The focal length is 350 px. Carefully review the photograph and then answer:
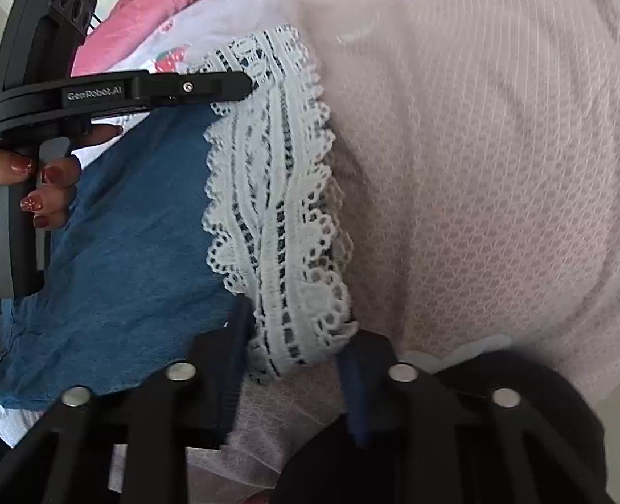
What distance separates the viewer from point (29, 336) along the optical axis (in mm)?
217

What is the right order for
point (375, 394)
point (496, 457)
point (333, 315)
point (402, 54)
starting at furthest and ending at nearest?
point (402, 54) → point (333, 315) → point (375, 394) → point (496, 457)

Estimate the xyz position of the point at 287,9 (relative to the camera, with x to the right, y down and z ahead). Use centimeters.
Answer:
(-1.9, -23.3, 27.8)

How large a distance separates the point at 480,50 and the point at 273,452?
0.219 m

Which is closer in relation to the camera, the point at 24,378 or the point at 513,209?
the point at 513,209

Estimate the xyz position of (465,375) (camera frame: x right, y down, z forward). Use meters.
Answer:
(0.056, 0.045, 0.112)

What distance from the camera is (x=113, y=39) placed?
0.626 meters

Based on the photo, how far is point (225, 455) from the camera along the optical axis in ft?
0.525

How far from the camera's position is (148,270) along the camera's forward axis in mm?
172

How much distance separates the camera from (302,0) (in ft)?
0.888

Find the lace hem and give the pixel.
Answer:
(271, 185)

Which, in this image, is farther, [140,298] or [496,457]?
[140,298]

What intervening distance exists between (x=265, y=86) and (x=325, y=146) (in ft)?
0.218

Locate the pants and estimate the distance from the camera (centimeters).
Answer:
[123,255], 18.7 centimeters

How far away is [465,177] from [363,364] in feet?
0.253

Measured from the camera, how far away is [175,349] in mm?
145

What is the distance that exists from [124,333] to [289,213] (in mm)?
117

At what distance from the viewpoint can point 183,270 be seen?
161mm

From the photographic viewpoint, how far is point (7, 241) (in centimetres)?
14.3
